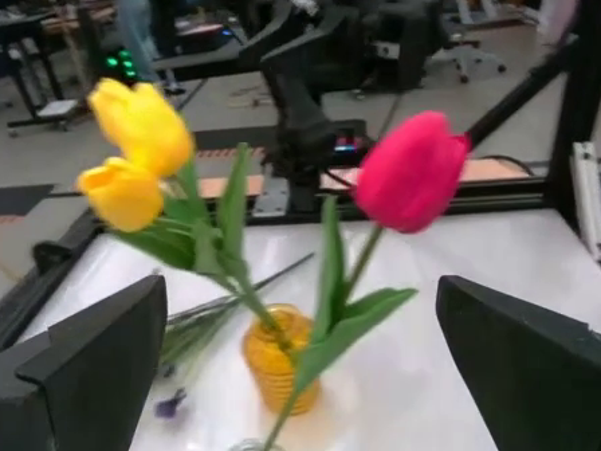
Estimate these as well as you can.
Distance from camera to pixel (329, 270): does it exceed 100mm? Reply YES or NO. YES
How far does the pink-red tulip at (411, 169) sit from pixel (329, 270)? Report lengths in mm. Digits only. 65
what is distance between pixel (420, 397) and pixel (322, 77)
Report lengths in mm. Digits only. 310
